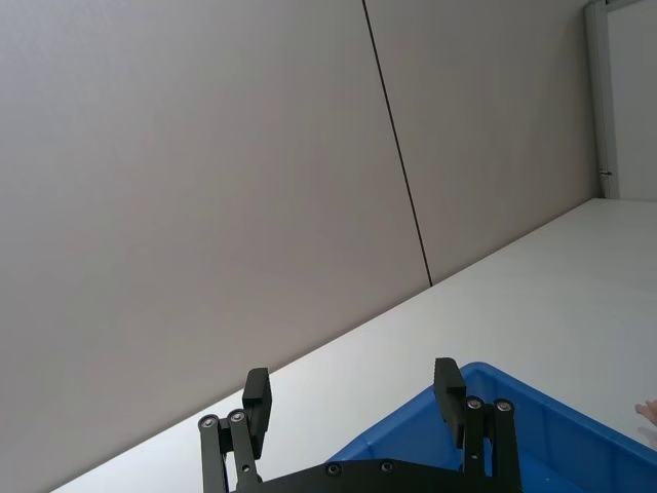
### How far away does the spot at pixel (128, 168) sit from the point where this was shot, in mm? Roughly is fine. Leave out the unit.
432

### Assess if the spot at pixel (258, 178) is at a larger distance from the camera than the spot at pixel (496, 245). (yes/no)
no

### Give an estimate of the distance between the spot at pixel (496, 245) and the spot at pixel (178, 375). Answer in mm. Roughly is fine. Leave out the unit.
548

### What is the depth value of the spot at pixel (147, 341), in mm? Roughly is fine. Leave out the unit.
461

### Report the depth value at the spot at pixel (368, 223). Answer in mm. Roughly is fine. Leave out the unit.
581

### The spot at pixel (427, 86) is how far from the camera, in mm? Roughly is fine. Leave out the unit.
595

